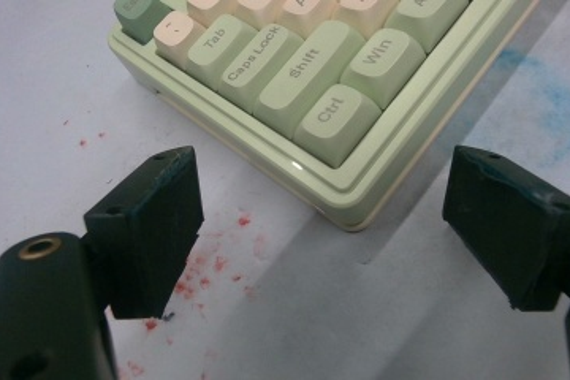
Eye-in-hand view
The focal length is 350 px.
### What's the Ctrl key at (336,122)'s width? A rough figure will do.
22 millimeters

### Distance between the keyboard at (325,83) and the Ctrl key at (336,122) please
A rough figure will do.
18 millimeters

